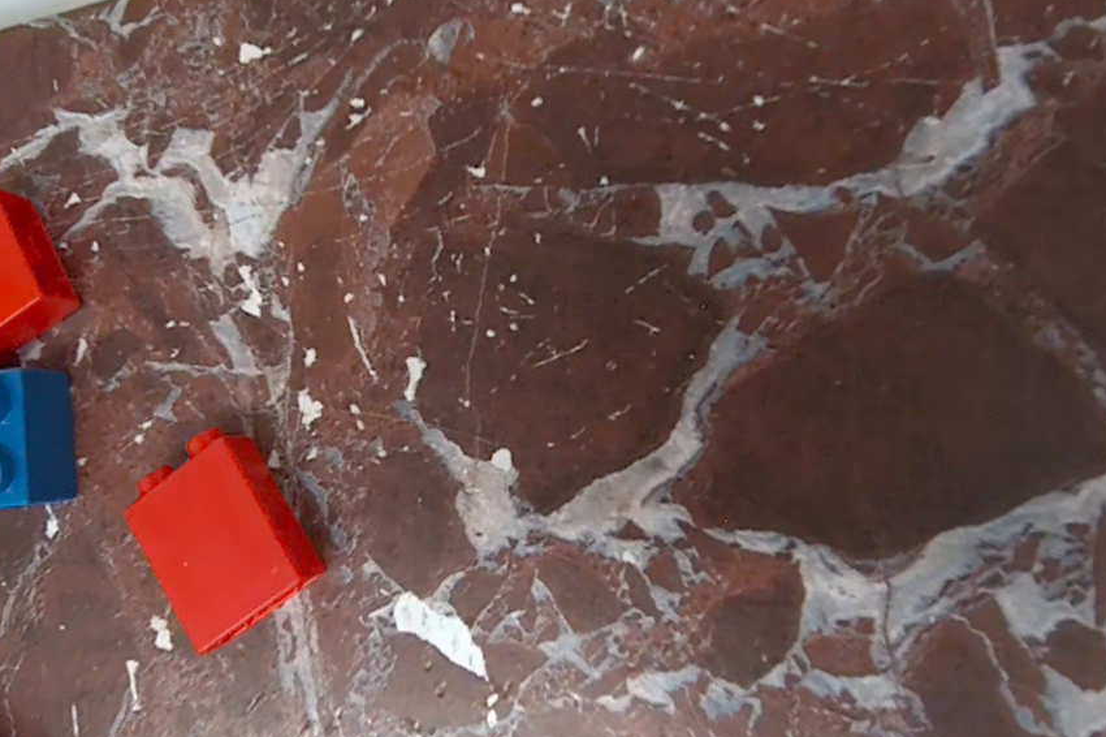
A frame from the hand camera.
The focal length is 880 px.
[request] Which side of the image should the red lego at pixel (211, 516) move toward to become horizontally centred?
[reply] right
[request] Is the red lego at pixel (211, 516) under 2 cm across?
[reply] No
